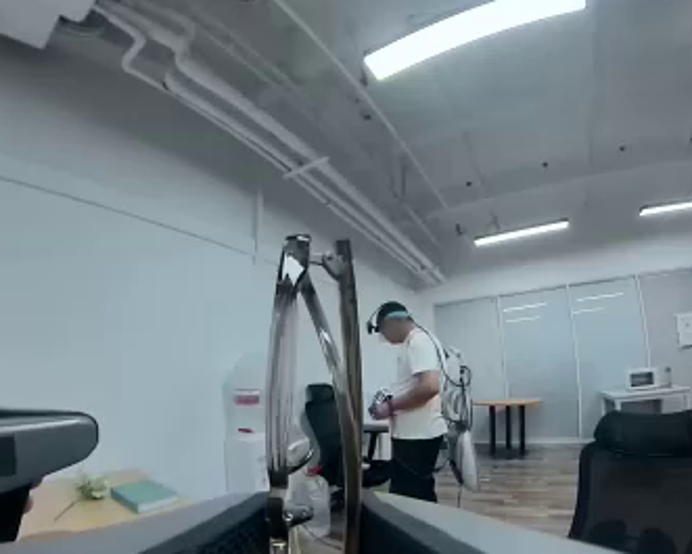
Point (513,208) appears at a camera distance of 5.15 m.
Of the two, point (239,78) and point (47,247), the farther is point (239,78).
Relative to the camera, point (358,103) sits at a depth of 3.43 m.
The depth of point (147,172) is 1.90 m.
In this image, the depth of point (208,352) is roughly 1.99 m.
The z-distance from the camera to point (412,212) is 4.70 m.
